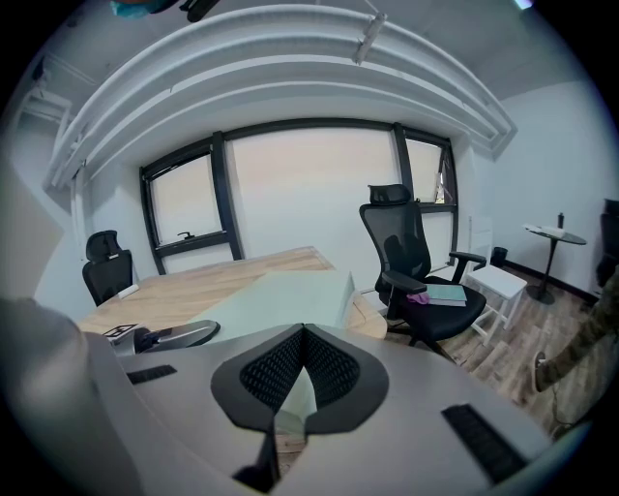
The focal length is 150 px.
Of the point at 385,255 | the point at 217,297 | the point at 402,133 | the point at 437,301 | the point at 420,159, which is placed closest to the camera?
the point at 217,297

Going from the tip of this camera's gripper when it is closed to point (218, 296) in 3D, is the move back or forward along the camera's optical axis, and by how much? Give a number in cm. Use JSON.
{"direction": "forward", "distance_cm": 30.5}

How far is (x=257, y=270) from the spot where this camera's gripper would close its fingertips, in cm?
54.9

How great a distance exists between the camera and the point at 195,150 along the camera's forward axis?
0.880 m

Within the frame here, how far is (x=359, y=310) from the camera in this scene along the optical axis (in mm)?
283

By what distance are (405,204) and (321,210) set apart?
2.098 ft

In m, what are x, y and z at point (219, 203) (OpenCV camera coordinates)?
(-0.687, -0.365, 1.009)

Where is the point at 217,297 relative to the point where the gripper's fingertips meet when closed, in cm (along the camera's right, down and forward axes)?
(-27.7, 9.4, 30.0)

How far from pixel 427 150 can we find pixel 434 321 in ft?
5.837

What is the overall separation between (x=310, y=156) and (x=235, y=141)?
63.9 centimetres

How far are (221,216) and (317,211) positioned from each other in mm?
767

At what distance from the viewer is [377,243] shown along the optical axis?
33.24 inches

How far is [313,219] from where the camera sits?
119.1 cm

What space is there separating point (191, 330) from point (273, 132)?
4.491ft

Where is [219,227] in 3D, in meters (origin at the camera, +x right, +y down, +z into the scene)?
(-0.734, -0.197, 1.100)

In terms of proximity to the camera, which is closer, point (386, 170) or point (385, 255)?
point (385, 255)

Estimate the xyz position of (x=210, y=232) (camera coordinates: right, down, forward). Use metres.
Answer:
(-0.820, -0.152, 1.101)

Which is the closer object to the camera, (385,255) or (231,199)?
(385,255)

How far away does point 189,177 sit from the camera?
95.4cm

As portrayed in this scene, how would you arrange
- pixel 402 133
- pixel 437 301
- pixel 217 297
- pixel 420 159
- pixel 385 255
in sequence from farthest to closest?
1. pixel 420 159
2. pixel 402 133
3. pixel 385 255
4. pixel 437 301
5. pixel 217 297

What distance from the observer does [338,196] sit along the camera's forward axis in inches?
45.94

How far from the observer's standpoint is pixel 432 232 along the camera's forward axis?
134.5 centimetres

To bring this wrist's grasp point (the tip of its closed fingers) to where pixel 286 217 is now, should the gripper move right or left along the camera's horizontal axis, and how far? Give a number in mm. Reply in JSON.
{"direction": "left", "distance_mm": 162}

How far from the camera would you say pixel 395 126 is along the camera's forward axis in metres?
1.010

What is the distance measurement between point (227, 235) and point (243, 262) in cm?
41.2

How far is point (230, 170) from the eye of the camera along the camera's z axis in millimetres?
1019

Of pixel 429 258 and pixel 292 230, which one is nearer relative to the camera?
pixel 429 258
